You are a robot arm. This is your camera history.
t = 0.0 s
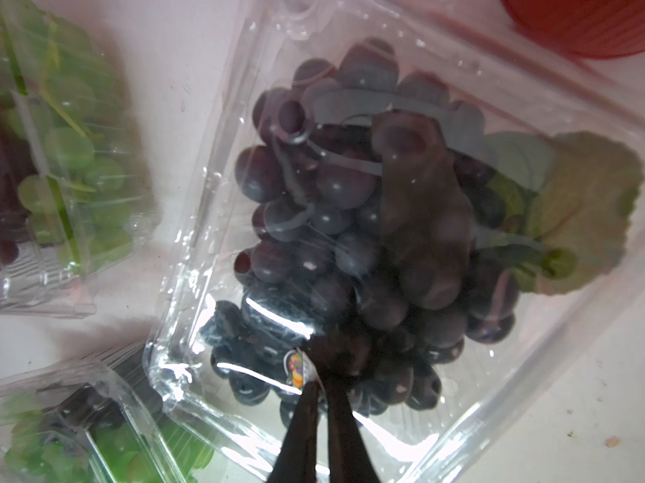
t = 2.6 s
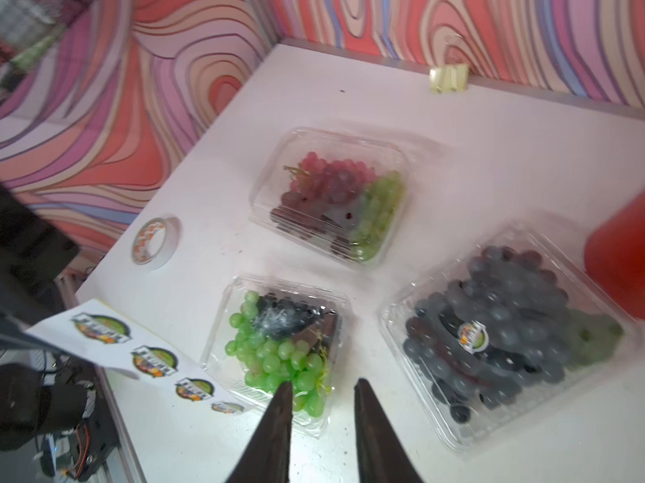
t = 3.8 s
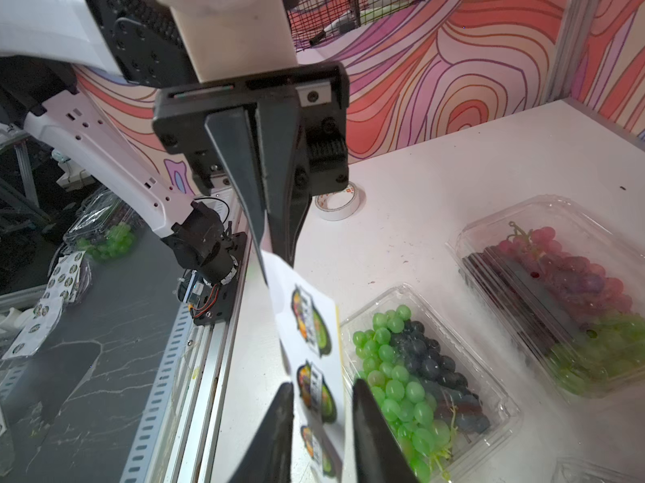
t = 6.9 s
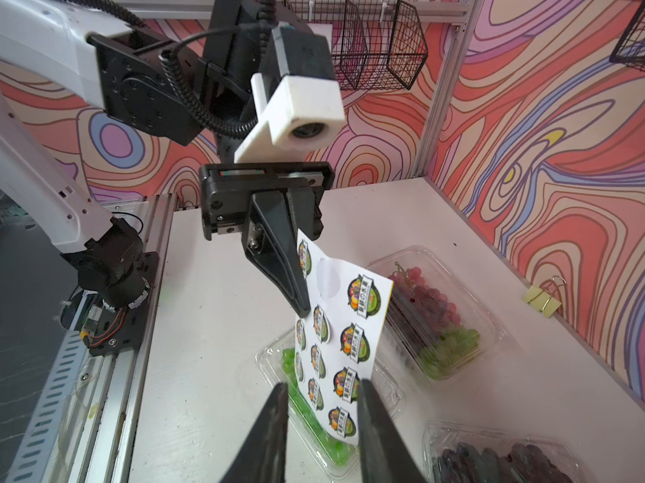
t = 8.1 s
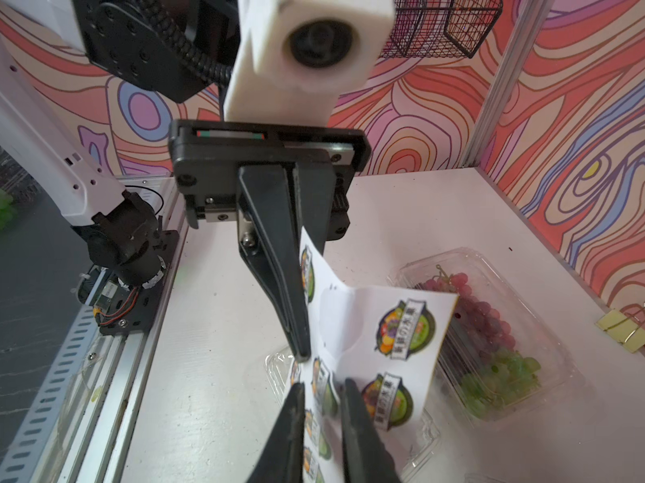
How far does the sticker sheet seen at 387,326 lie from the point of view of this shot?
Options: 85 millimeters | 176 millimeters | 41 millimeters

85 millimeters

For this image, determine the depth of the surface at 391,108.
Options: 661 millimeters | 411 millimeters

661 millimeters

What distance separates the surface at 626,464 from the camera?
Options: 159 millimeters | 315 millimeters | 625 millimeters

315 millimeters

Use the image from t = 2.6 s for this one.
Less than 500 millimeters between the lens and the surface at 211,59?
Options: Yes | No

No

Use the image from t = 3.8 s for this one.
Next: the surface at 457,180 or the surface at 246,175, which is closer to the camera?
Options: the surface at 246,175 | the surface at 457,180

the surface at 246,175

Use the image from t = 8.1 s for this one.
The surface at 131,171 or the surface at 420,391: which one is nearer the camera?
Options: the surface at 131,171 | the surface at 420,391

the surface at 420,391

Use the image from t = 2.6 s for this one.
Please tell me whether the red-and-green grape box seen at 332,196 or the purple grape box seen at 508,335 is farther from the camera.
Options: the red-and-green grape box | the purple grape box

the red-and-green grape box

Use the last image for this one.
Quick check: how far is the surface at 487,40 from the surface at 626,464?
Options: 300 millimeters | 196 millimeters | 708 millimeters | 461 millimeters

708 millimeters

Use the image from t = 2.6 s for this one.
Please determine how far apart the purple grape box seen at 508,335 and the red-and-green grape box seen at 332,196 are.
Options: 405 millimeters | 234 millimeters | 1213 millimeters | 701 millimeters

234 millimeters

